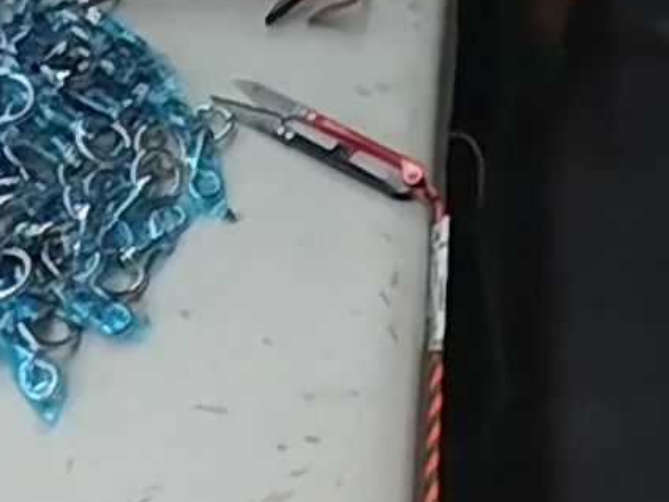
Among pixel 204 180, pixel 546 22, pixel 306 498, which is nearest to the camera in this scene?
pixel 306 498

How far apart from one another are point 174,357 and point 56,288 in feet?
0.17

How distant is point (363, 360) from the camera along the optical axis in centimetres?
37.0

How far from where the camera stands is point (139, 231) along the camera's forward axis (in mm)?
401

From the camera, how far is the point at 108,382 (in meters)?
0.37

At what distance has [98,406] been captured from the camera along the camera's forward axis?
0.36 m

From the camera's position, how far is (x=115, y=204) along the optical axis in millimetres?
404

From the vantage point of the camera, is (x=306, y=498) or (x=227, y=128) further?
(x=227, y=128)

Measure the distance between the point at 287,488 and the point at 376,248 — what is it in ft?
0.34

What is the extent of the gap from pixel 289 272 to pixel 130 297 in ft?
0.20

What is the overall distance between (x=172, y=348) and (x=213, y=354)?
16mm

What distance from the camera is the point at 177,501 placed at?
34.2cm

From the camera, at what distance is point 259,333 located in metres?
0.38

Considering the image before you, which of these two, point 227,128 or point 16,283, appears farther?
point 227,128

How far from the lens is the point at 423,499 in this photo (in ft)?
1.15

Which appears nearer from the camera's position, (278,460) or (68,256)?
(278,460)

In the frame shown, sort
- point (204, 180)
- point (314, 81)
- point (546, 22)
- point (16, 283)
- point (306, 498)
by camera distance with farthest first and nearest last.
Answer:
point (546, 22), point (314, 81), point (204, 180), point (16, 283), point (306, 498)

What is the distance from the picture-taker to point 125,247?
0.40 metres

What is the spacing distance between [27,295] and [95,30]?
133 millimetres

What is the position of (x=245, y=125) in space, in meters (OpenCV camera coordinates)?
(-0.039, -0.055, 0.440)

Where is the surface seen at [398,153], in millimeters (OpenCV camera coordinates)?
(26, -40, 417)

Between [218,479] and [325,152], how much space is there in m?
0.15

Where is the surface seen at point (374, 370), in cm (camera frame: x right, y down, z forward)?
(1.5, 4.3, 36.8)
